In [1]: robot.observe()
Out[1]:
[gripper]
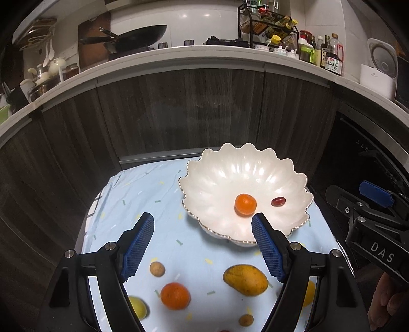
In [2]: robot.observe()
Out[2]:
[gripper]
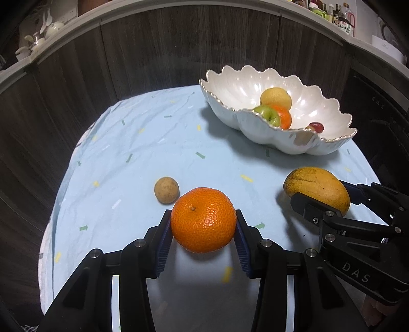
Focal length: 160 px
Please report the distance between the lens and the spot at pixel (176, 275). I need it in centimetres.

11.4 cm.

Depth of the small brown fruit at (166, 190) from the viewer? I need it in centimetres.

15.0 cm.

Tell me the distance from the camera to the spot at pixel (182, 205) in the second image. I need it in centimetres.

10.1 cm.

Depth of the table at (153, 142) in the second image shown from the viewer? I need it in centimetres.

22.3 cm.

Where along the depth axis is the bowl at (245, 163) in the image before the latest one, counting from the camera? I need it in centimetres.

41.1 cm.

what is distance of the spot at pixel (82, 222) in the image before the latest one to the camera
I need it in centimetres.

70.6 cm.

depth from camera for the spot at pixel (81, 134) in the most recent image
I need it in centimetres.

55.5 cm.

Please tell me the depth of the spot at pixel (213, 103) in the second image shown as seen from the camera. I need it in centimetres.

18.6 cm.

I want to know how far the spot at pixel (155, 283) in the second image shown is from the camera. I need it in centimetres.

10.8 cm.

